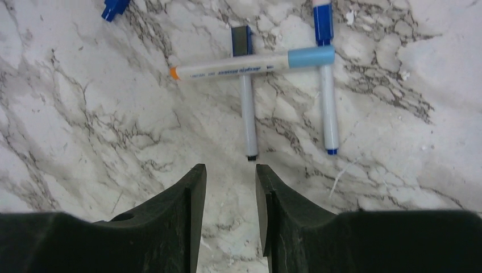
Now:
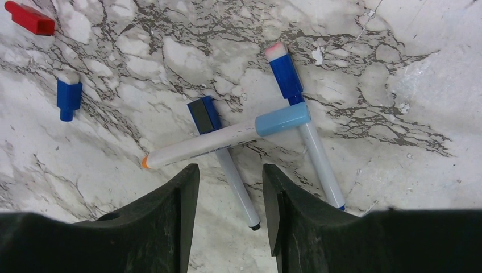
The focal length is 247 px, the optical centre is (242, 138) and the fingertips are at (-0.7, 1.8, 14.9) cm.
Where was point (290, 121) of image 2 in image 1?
[318, 56]
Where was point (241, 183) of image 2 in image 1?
[252, 113]
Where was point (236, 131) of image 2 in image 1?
[269, 56]
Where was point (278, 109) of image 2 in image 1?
[308, 47]
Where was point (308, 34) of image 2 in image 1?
out of view
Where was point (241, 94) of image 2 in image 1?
[278, 35]
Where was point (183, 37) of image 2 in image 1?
out of view
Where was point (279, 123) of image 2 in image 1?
[309, 55]
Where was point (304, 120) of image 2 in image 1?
[330, 57]
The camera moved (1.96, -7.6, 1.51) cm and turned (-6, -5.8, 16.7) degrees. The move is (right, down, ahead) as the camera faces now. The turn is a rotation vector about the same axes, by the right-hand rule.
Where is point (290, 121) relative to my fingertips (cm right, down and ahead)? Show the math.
In image 1: (318, 56)
Lens distortion: small
Corrected for the turn = (318, 56) rotated by (6, 5.8, -16.7) degrees = (317, -1)
Parallax in y = -1 - 121 = -122 px
Pixels from centre = -1 - 138 = -139 px
Depth = (focal length · move down - pixels from centre · move ahead) / parallax = (247 · (-7.6) - (-139) · 1.51) / (-122) = (-1877.2 - (-209.89)) / (-122) = -1667.31 / (-122) = 13.7 cm
Right of the camera = (x - centre x) · depth / focal length = (290 - 242) · 13.7 / 247 = 2.7 cm
Down from the camera = (y - centre y) · depth / focal length = (121 - 138) · 13.7 / 247 = -0.9 cm
From the fingertips = (right, down, depth) - fingertips = (2.7, -0.9, 13.7) - (-0.7, 1.8, 14.9) = (3.4, -2.7, -1.2) cm
Between the fingers? no
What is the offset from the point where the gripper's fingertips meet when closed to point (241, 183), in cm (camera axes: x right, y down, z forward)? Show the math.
In image 1: (252, 113)
Lens distortion: small
Corrected for the turn = (252, 113) rotated by (6, 5.8, -16.7) degrees = (266, 81)
Parallax in y = 81 - 183 = -102 px
Pixels from centre = 81 - 138 = -57 px
Depth = (focal length · move down - pixels from centre · move ahead) / parallax = (247 · (-7.6) - (-57) · 1.51) / (-102) = (-1877.2 - (-86.07)) / (-102) = -1791.13 / (-102) = 17.6 cm
Right of the camera = (x - centre x) · depth / focal length = (241 - 242) · 17.6 / 247 = -0.1 cm
Down from the camera = (y - centre y) · depth / focal length = (183 - 138) · 17.6 / 247 = 3.2 cm
From the fingertips = (right, down, depth) - fingertips = (-0.1, 3.2, 17.6) - (-0.7, 1.8, 14.9) = (0.6, 1.4, 2.7) cm
Between the fingers? no
